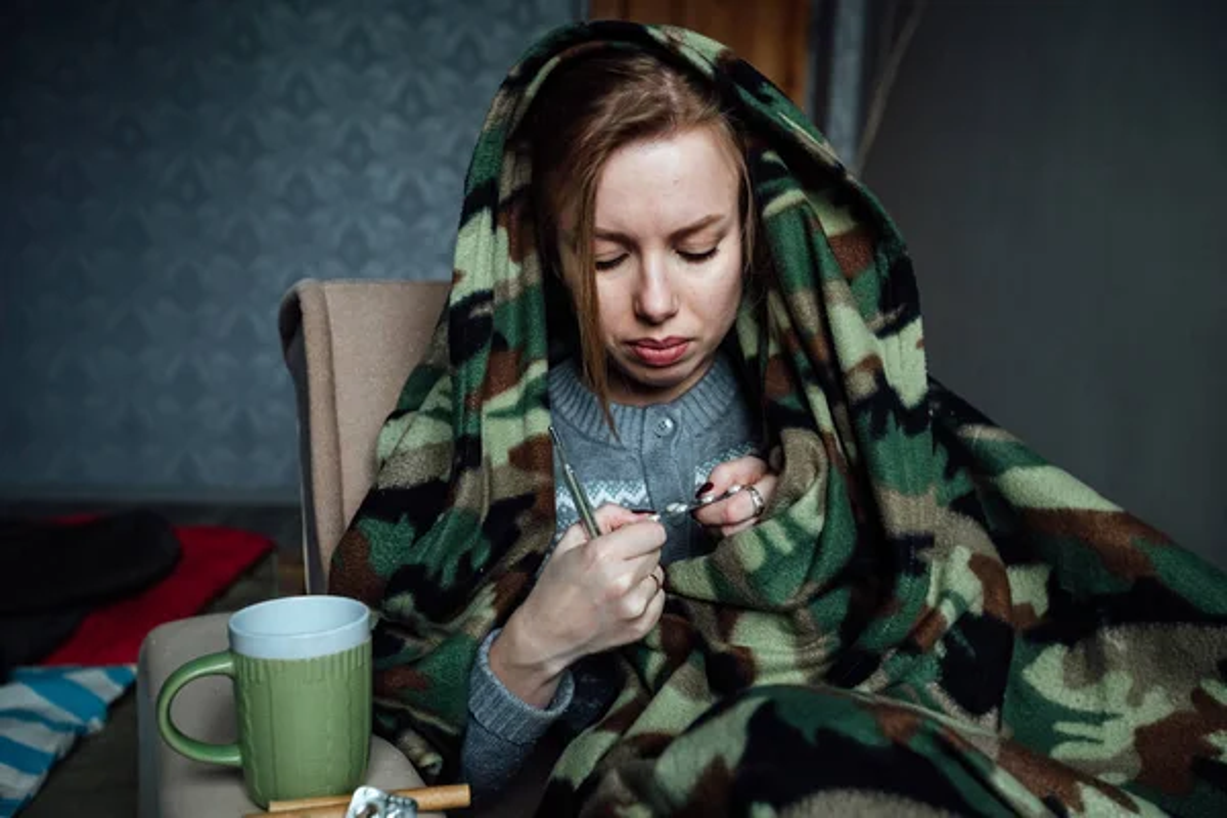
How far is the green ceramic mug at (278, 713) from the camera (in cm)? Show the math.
Endpoints: (155, 703), (371, 703)
Actual span ≈ 13.3 cm
Span in pixels = 371 − 155 = 216 px
Focal length ≈ 1050 px
Depth = focal length × actual span / span in pixels = 1050 × 13.3 / 216 = 64.7 cm
